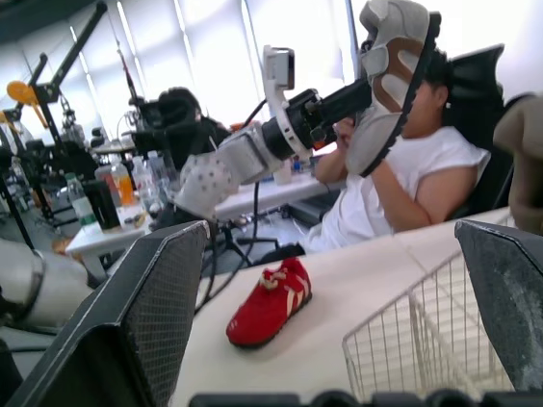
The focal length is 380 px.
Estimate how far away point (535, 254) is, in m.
0.071
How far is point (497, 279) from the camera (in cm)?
8.2
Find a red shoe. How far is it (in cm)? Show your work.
Pixel: (281, 292)
Edges: (231, 342), (303, 268)
Span in the image = √((303 - 231)² + (342 - 268)²) = 103 px
Physical span ≈ 15.4 cm
Distance from the camera = focal length · physical span / span in the image = 380 · 15.4 / 103 = 56.8 cm
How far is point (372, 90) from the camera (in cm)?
35.1
